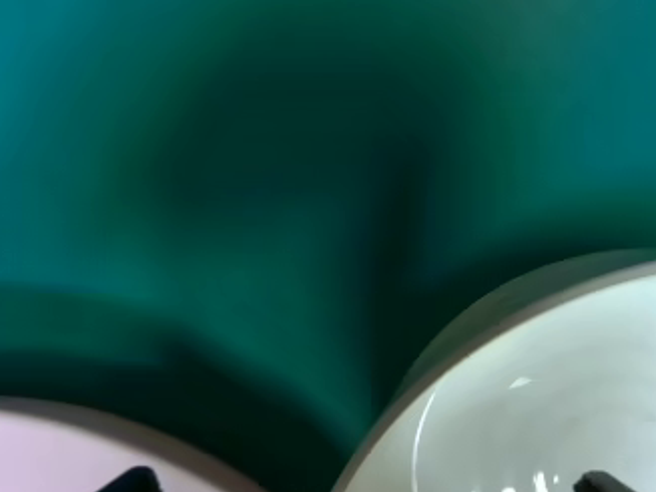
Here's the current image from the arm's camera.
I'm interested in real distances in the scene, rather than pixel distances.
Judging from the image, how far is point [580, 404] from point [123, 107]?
~10.9cm
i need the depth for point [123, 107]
~13.1cm
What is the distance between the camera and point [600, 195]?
~12.4cm
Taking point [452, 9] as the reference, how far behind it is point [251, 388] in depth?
~2.2cm
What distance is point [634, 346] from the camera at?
~12.6cm
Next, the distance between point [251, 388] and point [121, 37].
~7.6cm
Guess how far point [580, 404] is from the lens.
~12.9cm
